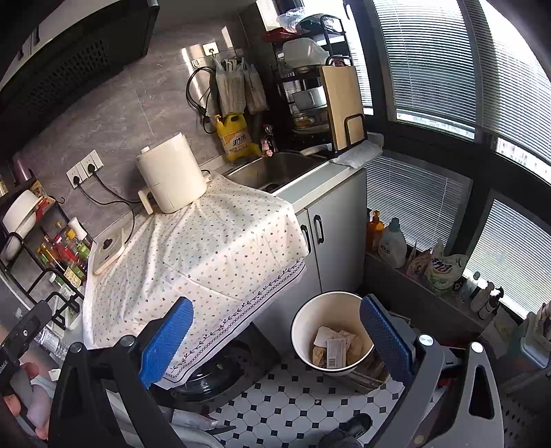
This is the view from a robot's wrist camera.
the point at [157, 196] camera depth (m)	0.674
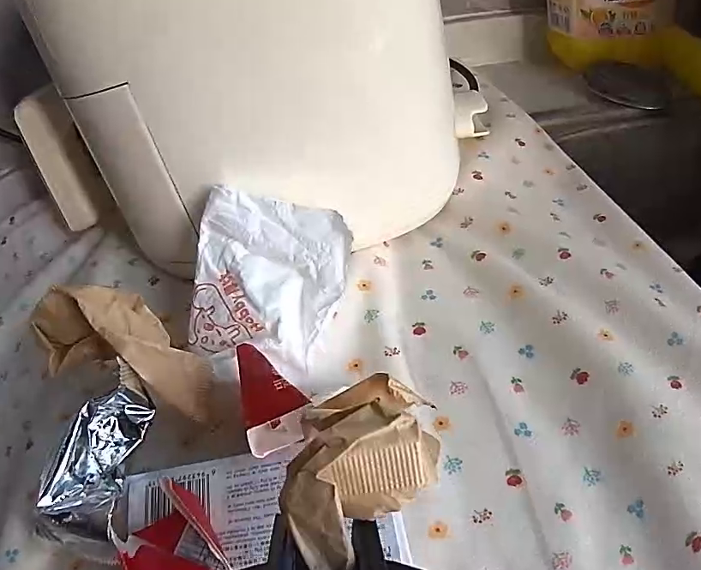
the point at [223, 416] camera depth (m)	0.219
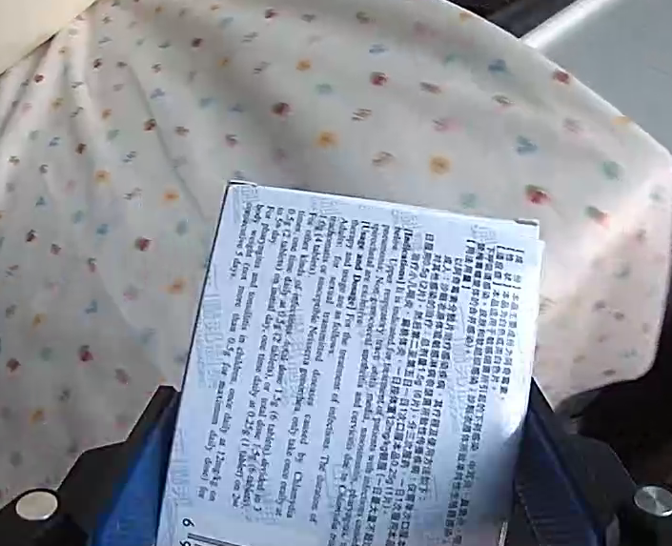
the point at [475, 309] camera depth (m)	0.106
